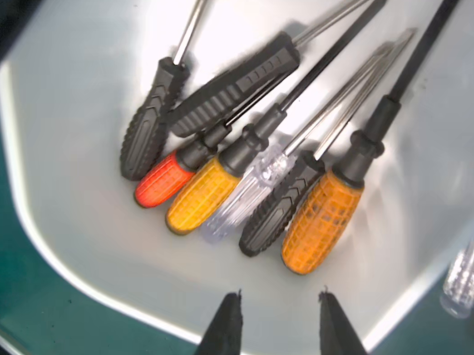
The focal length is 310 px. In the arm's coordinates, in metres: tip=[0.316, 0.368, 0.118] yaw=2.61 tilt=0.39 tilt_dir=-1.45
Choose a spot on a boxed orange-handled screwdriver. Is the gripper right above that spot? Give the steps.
Boxed orange-handled screwdriver: at (323, 221)
Where the gripper would land: (313, 235)
Gap right in the image ≈ 0.005 m
Gap up in the image ≈ 0.008 m
Image right, in the arm's axes = (cos(yaw), sin(yaw)) = (cos(2.61), sin(2.61)) = (-0.862, 0.507)
Image up, in the arm's axes = (-sin(yaw), cos(yaw)) = (-0.507, -0.862)
Move = gap right × image right + gap up × image up = 0.005 × (-0.862, 0.507) + 0.008 × (-0.507, -0.862) = (-0.008, -0.004) m
Goal = tip + move = (0.316, 0.368) + (-0.008, -0.004) = (0.308, 0.364) m
Length of the move = √((-0.008)² + (-0.004)²) = 0.009 m
Lined up (within 0.02 m)? 0.009 < 0.02, so yes
